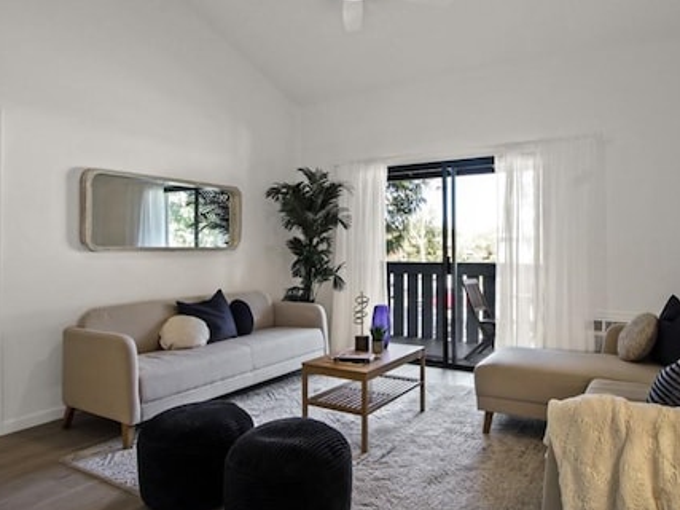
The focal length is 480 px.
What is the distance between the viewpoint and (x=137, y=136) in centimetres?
406

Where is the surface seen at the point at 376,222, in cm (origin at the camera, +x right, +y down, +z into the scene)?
(40, -34, 492)

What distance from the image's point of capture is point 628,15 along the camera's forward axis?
330 centimetres

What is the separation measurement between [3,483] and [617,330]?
12.3ft

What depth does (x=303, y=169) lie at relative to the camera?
511cm

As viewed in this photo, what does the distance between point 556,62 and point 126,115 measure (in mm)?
3554

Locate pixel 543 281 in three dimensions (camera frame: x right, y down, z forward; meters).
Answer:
(1.74, 0.22, 3.91)

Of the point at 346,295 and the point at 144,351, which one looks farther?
the point at 346,295

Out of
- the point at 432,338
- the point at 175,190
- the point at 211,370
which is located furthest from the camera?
the point at 432,338

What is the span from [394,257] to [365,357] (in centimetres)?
210

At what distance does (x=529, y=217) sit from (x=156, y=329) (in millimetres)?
3158

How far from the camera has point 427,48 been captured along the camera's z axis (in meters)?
4.16

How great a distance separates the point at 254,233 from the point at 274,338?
1394 millimetres

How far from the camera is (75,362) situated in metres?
3.31

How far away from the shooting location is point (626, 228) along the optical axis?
3.60 metres

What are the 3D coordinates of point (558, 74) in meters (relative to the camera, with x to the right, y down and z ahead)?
(1.86, -1.54, 3.89)

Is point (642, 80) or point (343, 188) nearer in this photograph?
point (642, 80)

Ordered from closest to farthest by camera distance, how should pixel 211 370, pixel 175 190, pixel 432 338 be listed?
pixel 211 370 → pixel 175 190 → pixel 432 338

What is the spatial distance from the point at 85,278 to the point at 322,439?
8.33 ft

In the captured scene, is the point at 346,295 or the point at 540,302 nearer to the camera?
the point at 540,302

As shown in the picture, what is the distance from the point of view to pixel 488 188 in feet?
14.5

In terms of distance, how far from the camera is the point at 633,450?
1.39m

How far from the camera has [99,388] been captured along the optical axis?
10.3 ft
